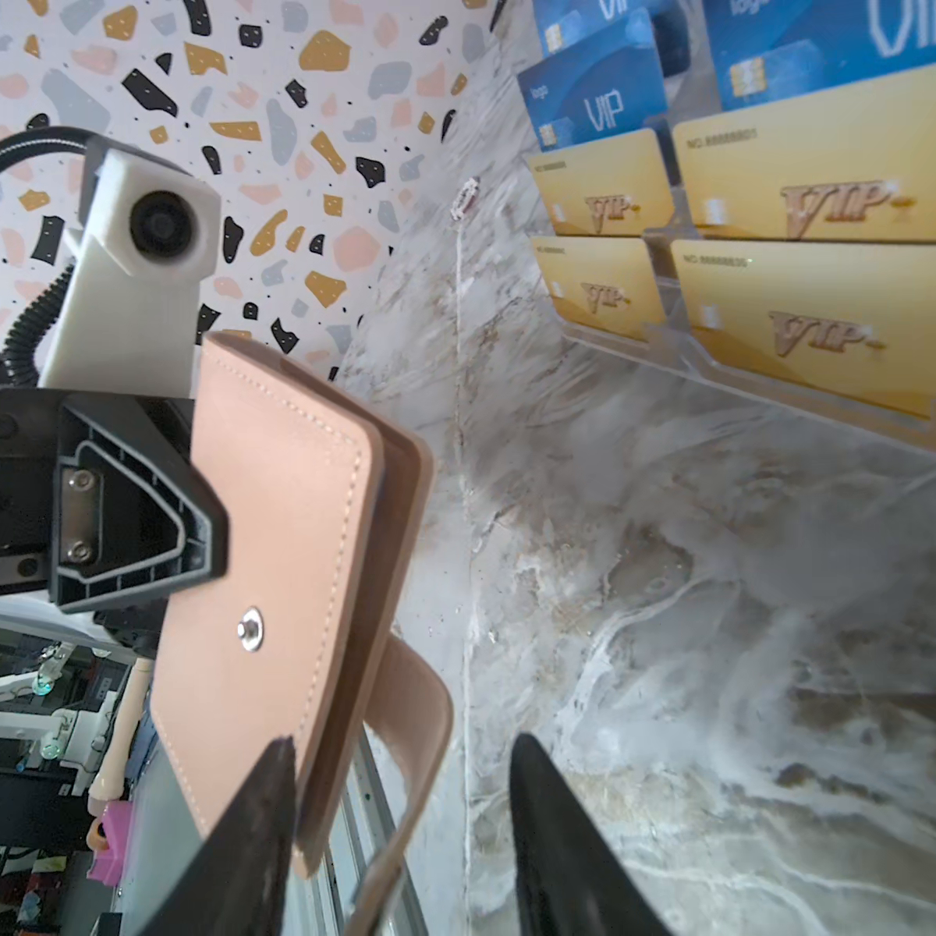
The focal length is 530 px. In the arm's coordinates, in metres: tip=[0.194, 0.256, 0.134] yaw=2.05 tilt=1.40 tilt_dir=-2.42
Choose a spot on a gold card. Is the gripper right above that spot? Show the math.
Gold card: at (852, 320)
Spot straight below the gripper: (761, 854)
Error right in the image ≈ 0.095 m
Error up in the image ≈ 0.090 m
Image right, in the arm's axes = (cos(yaw), sin(yaw)) = (cos(2.05), sin(2.05)) = (-0.461, 0.887)
Image up, in the arm's axes = (-sin(yaw), cos(yaw)) = (-0.887, -0.461)
Move = error right × image right + error up × image up = 0.095 × (-0.461, 0.887) + 0.090 × (-0.887, -0.461) = (-0.124, 0.043) m
Goal = tip + move = (0.194, 0.256) + (-0.124, 0.043) = (0.070, 0.299) m
Length of the move = √((-0.124)² + 0.043²) = 0.131 m
Lined up (within 0.02 m)? 0.131 ≥ 0.02, so no
